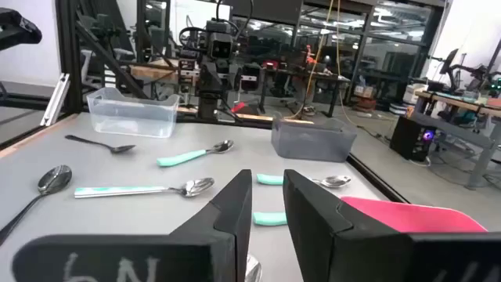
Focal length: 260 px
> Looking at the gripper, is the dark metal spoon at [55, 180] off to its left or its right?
left
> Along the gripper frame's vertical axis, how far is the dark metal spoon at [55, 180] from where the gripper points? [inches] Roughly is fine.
down by 5 in
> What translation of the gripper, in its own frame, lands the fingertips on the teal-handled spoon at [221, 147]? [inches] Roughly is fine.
left by 3 in, then down by 6 in, then forward by 16 in
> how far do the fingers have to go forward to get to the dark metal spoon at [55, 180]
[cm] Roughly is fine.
23 cm
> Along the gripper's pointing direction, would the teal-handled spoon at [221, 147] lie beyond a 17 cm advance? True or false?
true
